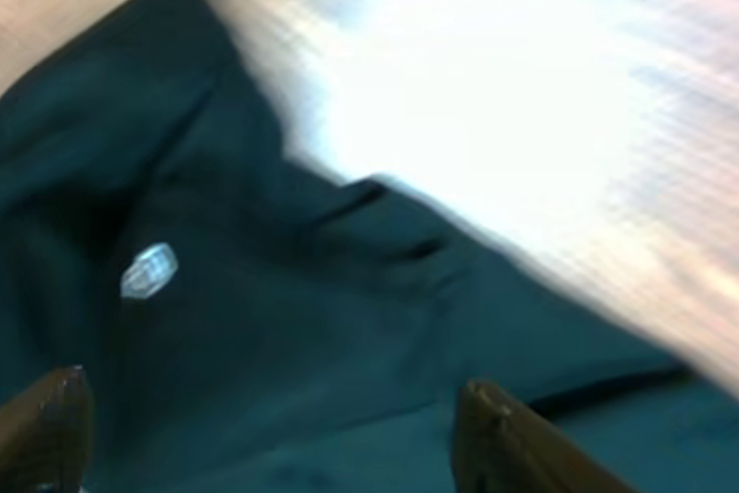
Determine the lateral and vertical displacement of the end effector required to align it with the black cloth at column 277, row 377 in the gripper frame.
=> right by 0.1 centimeters; down by 14.3 centimeters
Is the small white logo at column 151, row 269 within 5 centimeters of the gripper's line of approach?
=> no
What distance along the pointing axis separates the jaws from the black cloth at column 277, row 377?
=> 15.5 centimeters
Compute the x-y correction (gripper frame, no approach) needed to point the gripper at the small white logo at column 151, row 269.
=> left by 5.5 centimeters; down by 9.5 centimeters
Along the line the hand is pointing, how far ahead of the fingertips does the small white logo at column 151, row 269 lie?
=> 17.1 centimeters
